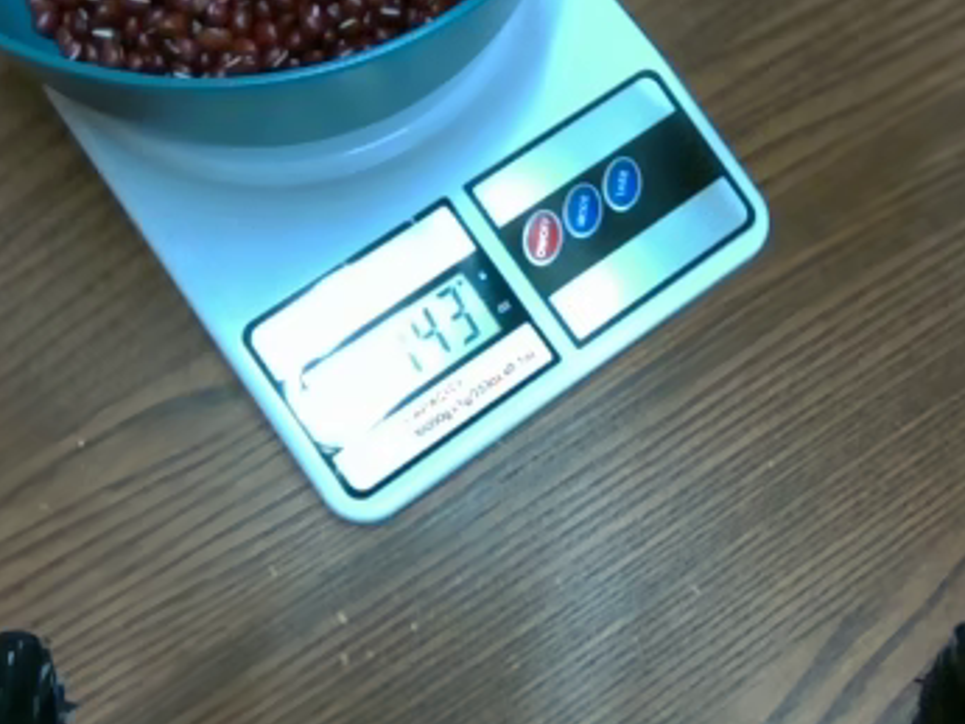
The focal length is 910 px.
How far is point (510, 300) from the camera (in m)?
0.250
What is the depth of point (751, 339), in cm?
27.2
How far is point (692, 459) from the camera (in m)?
0.262
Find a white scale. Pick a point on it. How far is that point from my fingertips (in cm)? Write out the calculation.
Where the fingertips would meet: at (495, 687), depth ≈ 9.5 cm
White scale: at (429, 261), depth ≈ 24.9 cm
Ahead = object depth - fingertip depth = 24.9 - 9.5 = 15.4 cm
Right of the fingertips ≈ -2.0 cm
Down from the fingertips ≈ -6.2 cm
Straight-line distance = sqrt(ahead^2 + right^2 + down^2) = sqrt(15.4^2 + (-2.0)^2 + (-6.2)^2) = 16.7 cm
